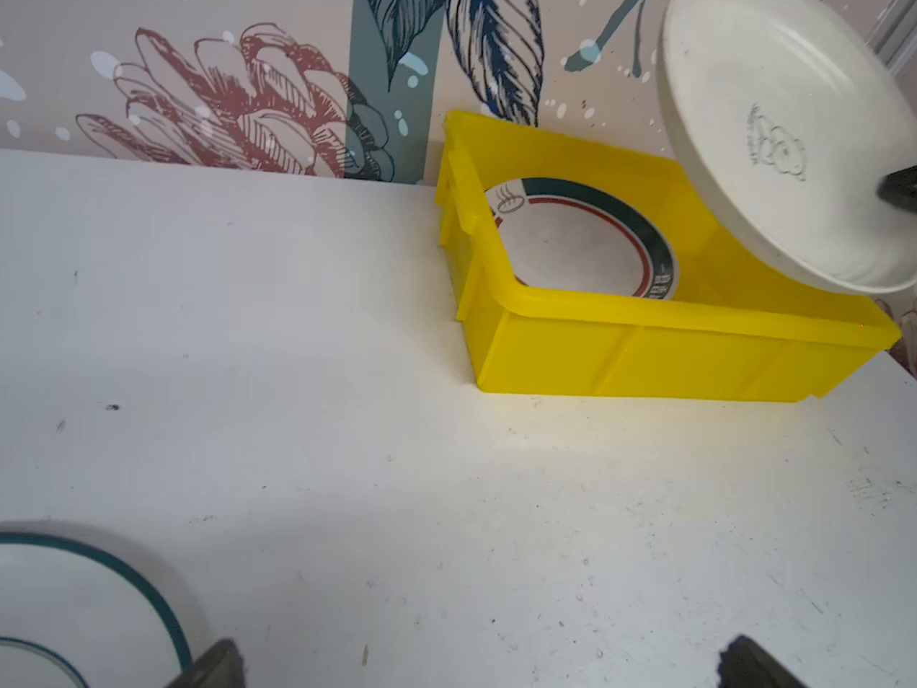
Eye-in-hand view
Operator: If the camera rolled a full turn around its lens axis, which side of the image would the yellow plastic bin at x=750, y=334 be on, right or left?
Options: left | right
Robot: right
Operator: What sign is the yellow plastic bin at x=750, y=334's horizontal offset from centre if leftward counts as positive, positive or negative?
Options: positive | negative
Robot: negative
